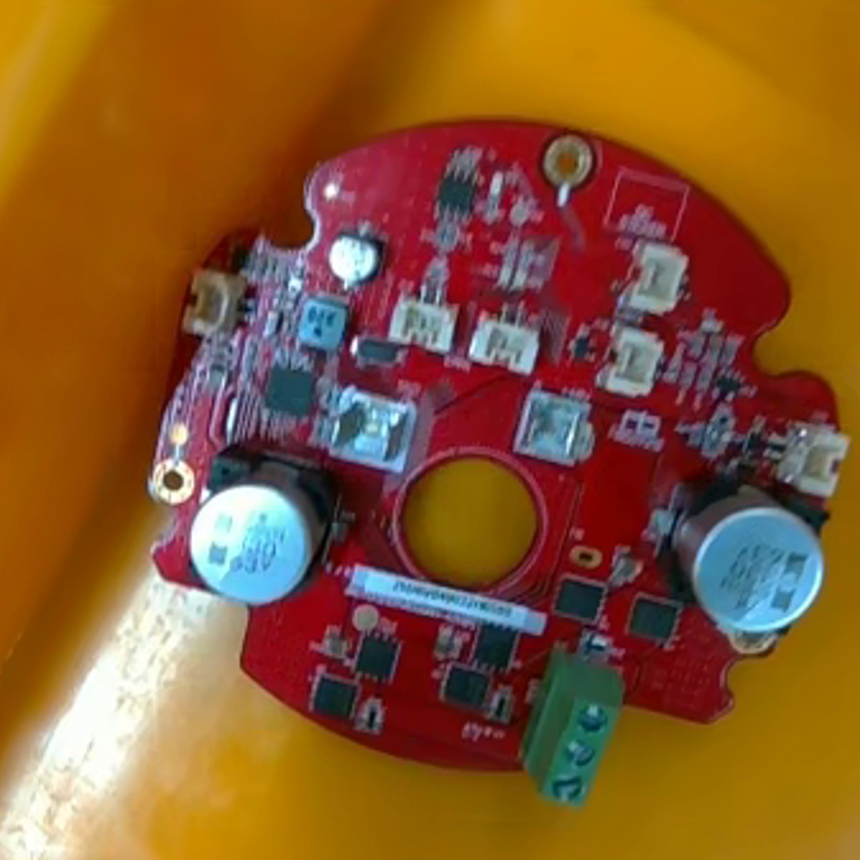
[request] Is the circuit board seen at (606, 333) more than 4cm wide, edge to edge?
[reply] Yes.
[request] What is the real-world size of the green terminal block seen at (578, 713) at its longest?
[reply] 1.9cm.
[request] Quick check: how far is the green terminal block seen at (578, 713) from the circuit board seen at (606, 333)?
[reply] 5.0cm.
